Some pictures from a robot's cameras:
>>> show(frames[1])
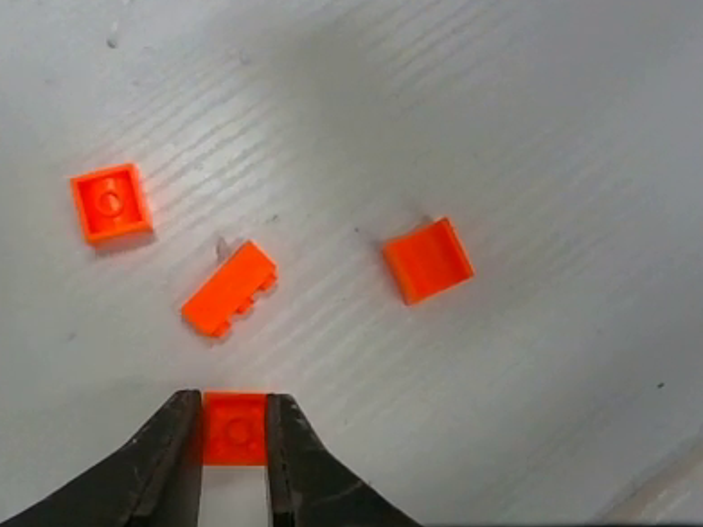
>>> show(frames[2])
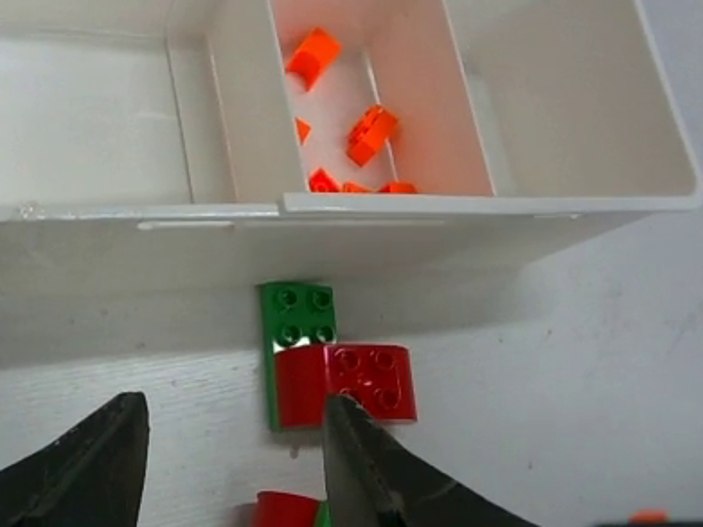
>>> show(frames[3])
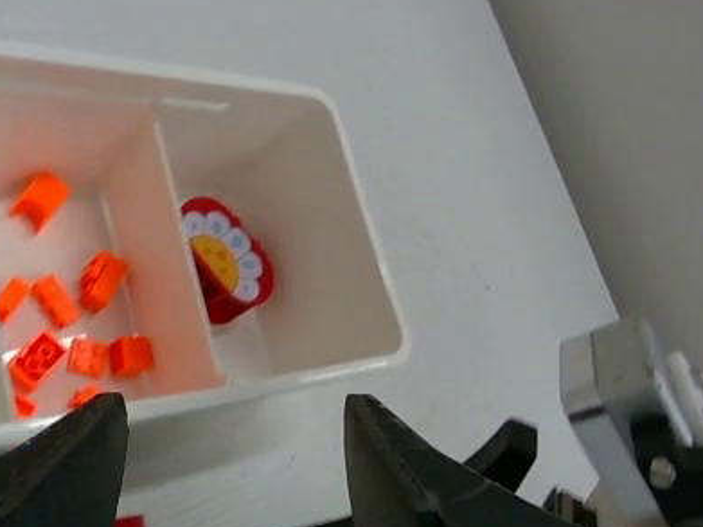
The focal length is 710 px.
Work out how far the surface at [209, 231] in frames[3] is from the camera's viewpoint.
Approx. 34.8 centimeters
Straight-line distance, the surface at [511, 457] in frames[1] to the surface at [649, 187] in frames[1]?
Approx. 7.7 centimeters
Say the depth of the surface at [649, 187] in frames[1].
Approx. 19.0 centimeters
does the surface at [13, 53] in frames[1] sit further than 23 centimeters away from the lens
No
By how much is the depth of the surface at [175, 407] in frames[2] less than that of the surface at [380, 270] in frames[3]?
6.0 centimeters
